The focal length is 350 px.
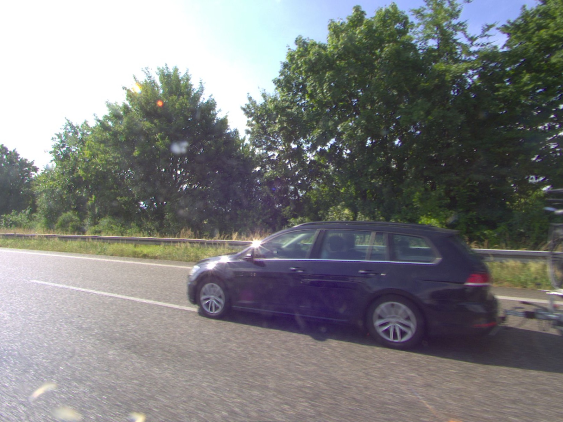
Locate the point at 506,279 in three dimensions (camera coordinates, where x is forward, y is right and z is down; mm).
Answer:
(3769, 2365, 699)

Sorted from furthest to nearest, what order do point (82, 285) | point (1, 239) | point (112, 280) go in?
point (1, 239) → point (112, 280) → point (82, 285)

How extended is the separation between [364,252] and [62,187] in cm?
2672

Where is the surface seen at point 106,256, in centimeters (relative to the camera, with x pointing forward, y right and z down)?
(1440, -753, 186)

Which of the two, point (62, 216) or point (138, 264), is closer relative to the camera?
point (138, 264)

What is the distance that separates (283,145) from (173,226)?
7062 mm

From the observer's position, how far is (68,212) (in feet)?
74.9

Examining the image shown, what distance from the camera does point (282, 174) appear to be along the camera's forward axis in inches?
603

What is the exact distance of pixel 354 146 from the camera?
14.7 meters

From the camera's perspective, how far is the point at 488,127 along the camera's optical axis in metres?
11.8

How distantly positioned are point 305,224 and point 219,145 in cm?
713

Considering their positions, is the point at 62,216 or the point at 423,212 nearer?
the point at 423,212

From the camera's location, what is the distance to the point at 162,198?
65.6 ft

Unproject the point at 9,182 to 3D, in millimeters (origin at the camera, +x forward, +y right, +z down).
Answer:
(31013, -25450, -2584)

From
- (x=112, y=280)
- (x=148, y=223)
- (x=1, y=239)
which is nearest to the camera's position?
(x=112, y=280)

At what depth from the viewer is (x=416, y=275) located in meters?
3.96

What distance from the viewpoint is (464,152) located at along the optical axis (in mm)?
11713

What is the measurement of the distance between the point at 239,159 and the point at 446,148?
1067 centimetres

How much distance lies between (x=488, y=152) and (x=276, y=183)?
27.3 ft

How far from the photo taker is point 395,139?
55.8 ft

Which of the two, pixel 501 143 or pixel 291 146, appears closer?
pixel 501 143

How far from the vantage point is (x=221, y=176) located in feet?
56.5

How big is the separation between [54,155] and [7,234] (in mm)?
6278
